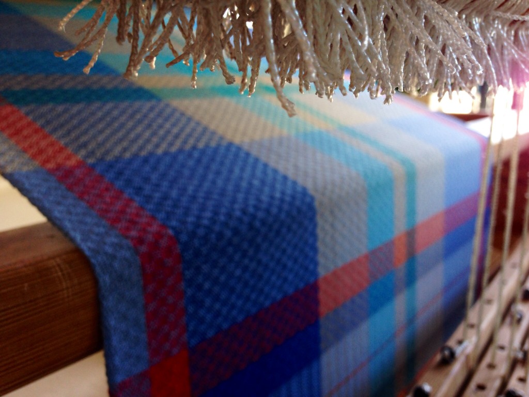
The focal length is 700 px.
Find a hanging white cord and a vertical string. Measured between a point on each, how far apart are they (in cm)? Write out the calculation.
Hanging white cord: pixel (506, 238), depth ≈ 87.7 cm
Vertical string: pixel (520, 264), depth ≈ 85.3 cm
Gap across the image ≈ 3.2 cm
Depth gap = 87.7 - 85.3 = 2.4 cm
Total distance = sqrt(gap across the image^2 + depth gap^2) = sqrt(3.2^2 + 2.4^2) = 4.0 cm
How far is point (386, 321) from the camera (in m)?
0.93
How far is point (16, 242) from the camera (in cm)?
58.8
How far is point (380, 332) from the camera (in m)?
0.92
